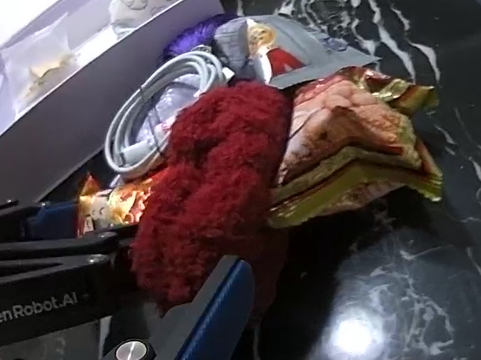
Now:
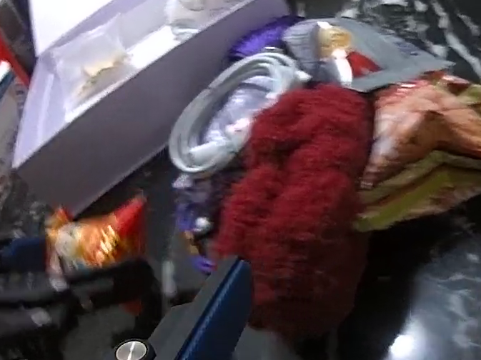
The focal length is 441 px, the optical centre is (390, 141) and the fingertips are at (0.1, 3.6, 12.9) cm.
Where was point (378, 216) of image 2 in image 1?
[293, 212]
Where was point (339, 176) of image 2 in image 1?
[249, 174]
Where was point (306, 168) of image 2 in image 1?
[218, 166]
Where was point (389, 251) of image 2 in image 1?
[311, 247]
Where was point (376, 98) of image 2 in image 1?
[295, 95]
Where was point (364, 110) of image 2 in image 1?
[280, 107]
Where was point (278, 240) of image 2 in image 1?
[190, 237]
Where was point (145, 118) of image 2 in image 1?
[86, 117]
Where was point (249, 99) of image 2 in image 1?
[178, 98]
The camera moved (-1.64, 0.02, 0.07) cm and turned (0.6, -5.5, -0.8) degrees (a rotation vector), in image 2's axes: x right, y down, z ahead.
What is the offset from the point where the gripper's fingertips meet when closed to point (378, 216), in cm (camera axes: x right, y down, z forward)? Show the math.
Match in image 1: (293, 212)
Lens distortion: small
Without the rotation = (293, 212) rotated by (-0.6, 5.5, 0.8) degrees = (335, 214)
Shift in x = 335 - 378 = -43 px
Pixels from centre = 335 - 390 = -55 px
Depth = (focal length · move right - pixels from centre · move ahead) / shift = (441 · (-1.64) - (-55) · 0.07) / (-43) = (-723.24 - (-3.85)) / (-43) = -719.39 / (-43) = 16.7 cm
Right of the camera = (x - centre x) · depth / focal length = (378 - 390) · 16.7 / 441 = -0.5 cm
Down from the camera = (y - centre y) · depth / focal length = (216 - 141) · 16.7 / 441 = 2.8 cm
Offset = (right, down, depth) - fingertips = (-0.5, 2.8, 16.7) - (0.1, 3.6, 12.9) = (-0.6, -0.8, 3.8) cm
Is that point where the fingertips would close? no
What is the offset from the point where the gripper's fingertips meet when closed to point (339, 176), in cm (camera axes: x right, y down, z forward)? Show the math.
Match in image 1: (249, 174)
Lens distortion: too large to triangulate
Depth ≈ 14.2 cm
Right of the camera = (x - centre x) · depth / focal length = (339 - 390) · 14.2 / 441 = -1.6 cm
Down from the camera = (y - centre y) · depth / focal length = (176 - 141) · 14.2 / 441 = 1.1 cm
Offset = (right, down, depth) - fingertips = (-1.6, 1.1, 14.2) - (0.1, 3.6, 12.9) = (-1.7, -2.5, 1.3) cm
Is that point where the fingertips would close? no
